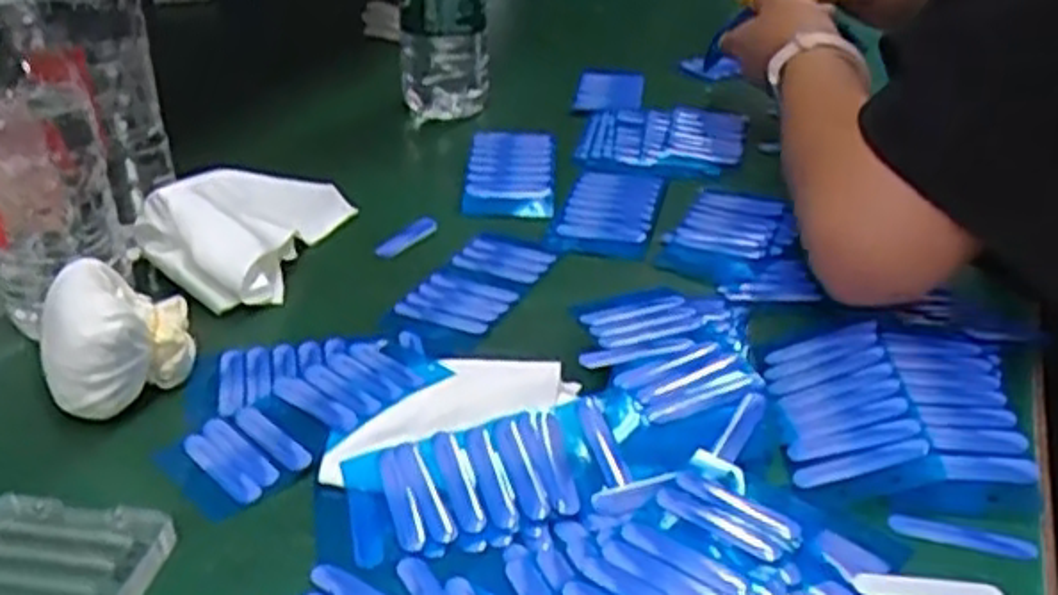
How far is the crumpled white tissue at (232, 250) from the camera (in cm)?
56.2
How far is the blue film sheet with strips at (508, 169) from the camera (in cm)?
63.6
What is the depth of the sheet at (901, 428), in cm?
41.8
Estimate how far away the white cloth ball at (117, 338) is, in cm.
43.7
